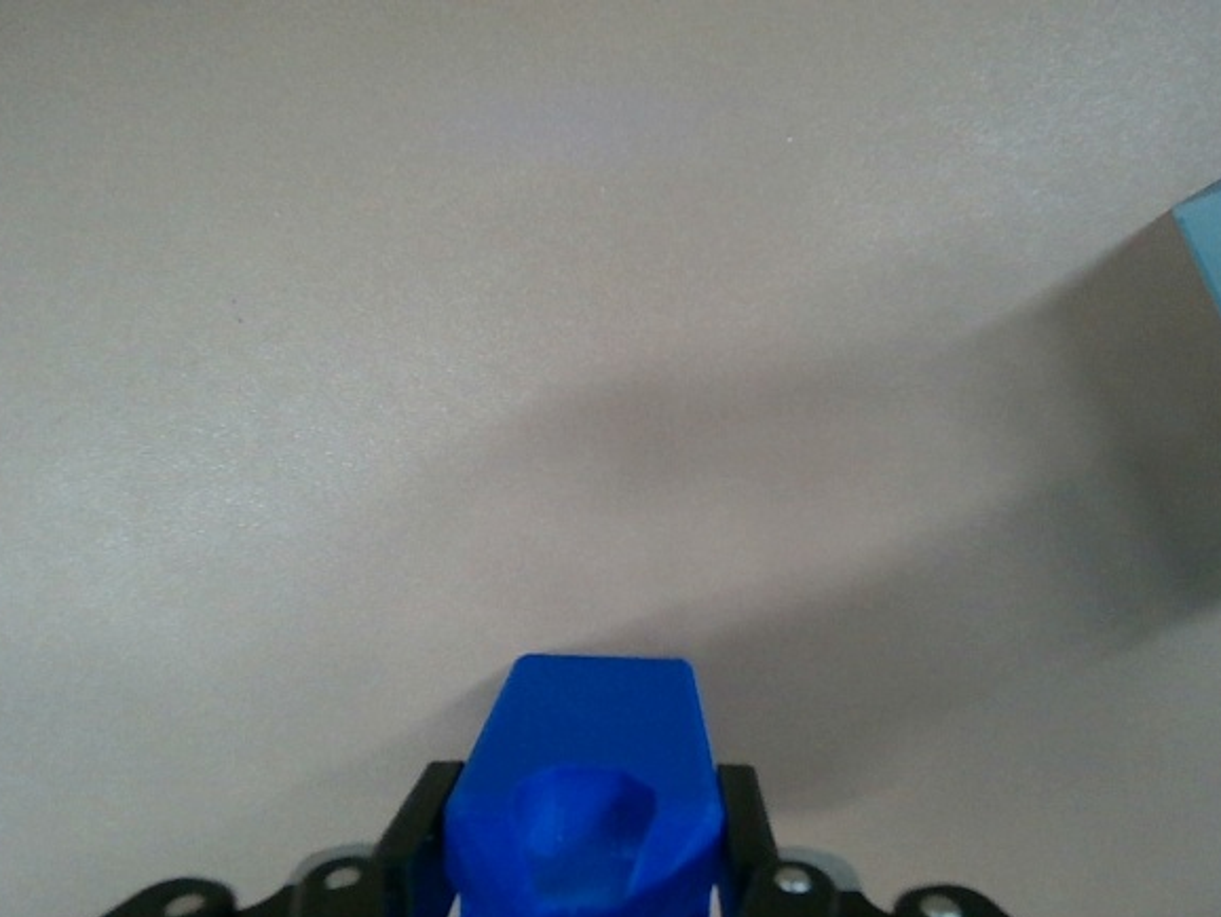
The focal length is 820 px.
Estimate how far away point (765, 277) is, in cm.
19.9
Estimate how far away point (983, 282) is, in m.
0.201
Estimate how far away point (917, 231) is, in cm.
19.9
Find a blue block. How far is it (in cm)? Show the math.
Pixel: (586, 812)
Opposite edges: (444, 834), (719, 834)
Span in pixels = 719 - 444 = 275 px
Real span ≈ 4.3 cm
Depth = focal length * real span / span in pixels = 820 * 4.3 / 275 = 12.8 cm
